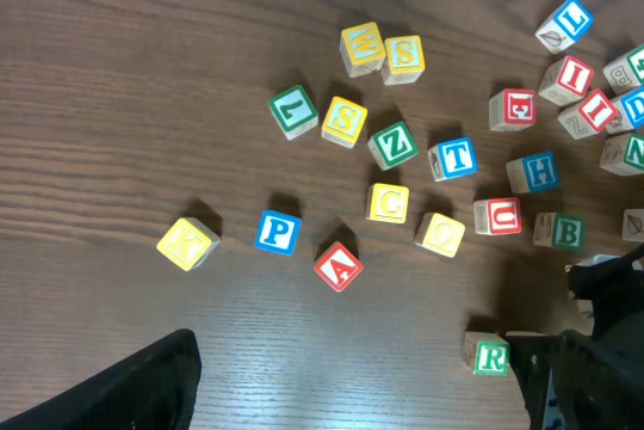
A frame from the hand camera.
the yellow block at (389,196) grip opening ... 3 centimeters.
